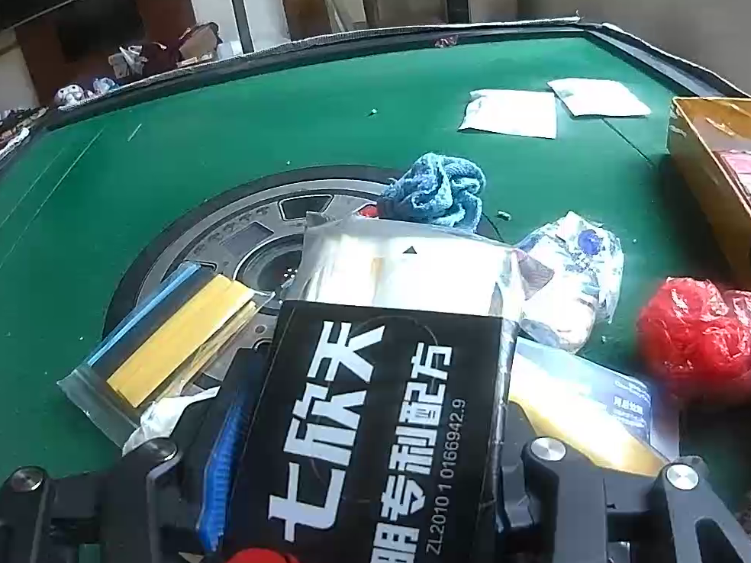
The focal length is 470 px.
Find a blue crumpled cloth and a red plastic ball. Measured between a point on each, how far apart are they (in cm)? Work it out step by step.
Blue crumpled cloth: pixel (435, 191), depth ~ 23.7 cm
Red plastic ball: pixel (702, 340), depth ~ 14.3 cm
Difference in the image plane ~ 11.3 cm
Depth difference = 23.7 - 14.3 = 9.4 cm
Straight-line distance = sqrt(difference in the image plane**2 + depth difference**2) = sqrt(11.3**2 + 9.4**2) = 14.7 cm
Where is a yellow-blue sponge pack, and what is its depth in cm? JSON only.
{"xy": [175, 340], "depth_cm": 20.2}
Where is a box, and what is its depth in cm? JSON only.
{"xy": [710, 188], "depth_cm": 22.4}
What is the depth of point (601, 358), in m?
0.183
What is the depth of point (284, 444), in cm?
8.1
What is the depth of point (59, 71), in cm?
215.7
